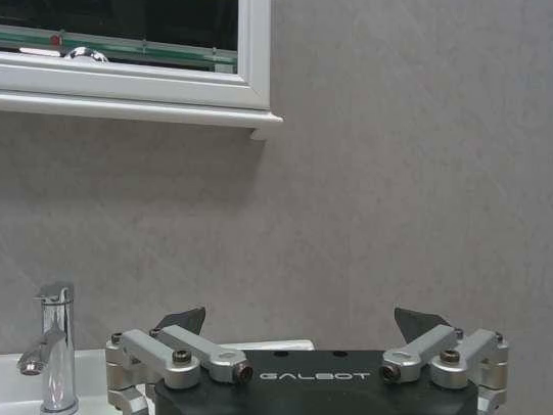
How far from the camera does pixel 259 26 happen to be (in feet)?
2.003

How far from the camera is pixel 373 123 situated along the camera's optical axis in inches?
30.30

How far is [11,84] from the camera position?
538mm

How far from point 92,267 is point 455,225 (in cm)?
68.4

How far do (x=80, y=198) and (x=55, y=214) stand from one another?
0.146 ft

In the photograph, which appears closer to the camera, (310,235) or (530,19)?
(310,235)

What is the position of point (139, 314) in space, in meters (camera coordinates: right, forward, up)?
(-0.230, 0.669, -0.180)

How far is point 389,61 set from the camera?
2.561 ft

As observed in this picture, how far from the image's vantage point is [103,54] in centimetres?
60.1

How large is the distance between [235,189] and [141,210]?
0.532 feet

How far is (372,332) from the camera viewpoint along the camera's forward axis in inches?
29.95

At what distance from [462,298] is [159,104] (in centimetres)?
68.1

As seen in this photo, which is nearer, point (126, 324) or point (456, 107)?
point (126, 324)

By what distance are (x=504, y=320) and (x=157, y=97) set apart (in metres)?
0.803

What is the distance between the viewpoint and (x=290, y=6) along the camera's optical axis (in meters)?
0.739

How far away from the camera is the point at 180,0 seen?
0.620 metres

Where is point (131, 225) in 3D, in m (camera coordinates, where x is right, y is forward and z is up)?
(-0.242, 0.670, -0.030)

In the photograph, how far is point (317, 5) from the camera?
75.0 centimetres

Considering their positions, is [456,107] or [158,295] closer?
[158,295]

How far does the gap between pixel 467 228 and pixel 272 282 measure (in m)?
0.420

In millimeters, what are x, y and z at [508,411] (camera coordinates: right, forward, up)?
(497, 826, -437)
